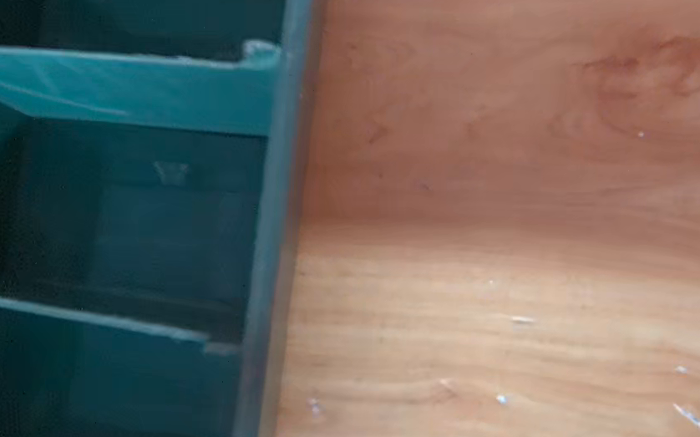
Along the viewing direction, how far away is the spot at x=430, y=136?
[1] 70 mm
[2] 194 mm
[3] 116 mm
[2] 194 mm

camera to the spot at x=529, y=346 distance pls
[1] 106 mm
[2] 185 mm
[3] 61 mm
[2] 185 mm

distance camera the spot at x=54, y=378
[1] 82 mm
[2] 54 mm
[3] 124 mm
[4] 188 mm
[4] 188 mm

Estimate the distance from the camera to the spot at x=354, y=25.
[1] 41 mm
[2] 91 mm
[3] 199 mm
[3] 199 mm

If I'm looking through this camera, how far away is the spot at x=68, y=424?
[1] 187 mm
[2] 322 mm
[1] 187 mm

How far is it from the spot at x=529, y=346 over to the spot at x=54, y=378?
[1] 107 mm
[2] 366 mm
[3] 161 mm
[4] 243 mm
[3] 161 mm

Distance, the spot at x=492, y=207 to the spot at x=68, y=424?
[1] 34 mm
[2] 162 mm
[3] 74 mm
[2] 162 mm

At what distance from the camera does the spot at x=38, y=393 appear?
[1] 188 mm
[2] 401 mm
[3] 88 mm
[1] 188 mm

